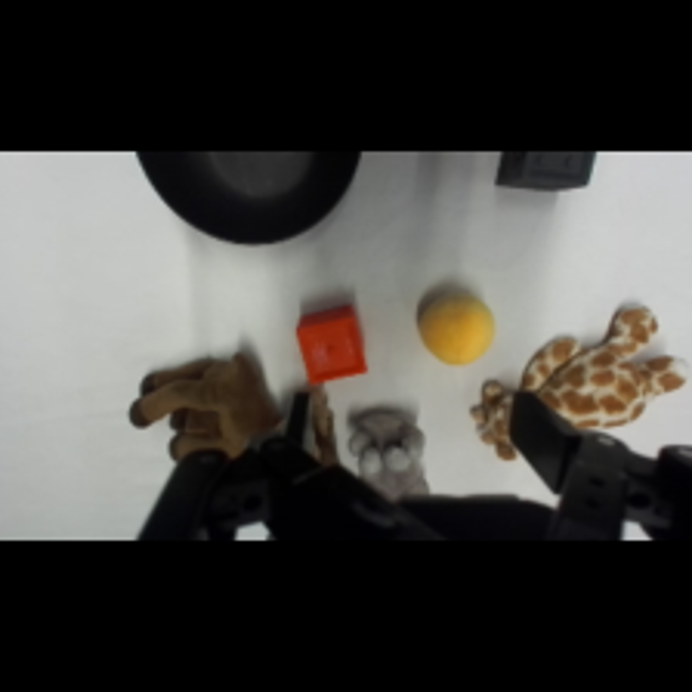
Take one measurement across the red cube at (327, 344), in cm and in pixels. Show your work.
Real span ≈ 5.7 cm
Endpoints: (300, 351), (360, 336)
Span in the image = √((360 − 300)² + (351 − 336)²) = 62 px
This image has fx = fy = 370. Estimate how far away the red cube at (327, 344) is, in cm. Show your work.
Depth = focal length × real span ÷ span in the image = 370 × 5.7 ÷ 62 = 34.0 cm
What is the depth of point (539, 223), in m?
0.366
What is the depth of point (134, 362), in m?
0.403
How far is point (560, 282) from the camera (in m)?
0.384
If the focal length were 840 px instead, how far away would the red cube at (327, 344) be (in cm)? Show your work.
Depth = focal length × real span ÷ span in the image = 840 × 5.7 ÷ 62 = 77.2 cm
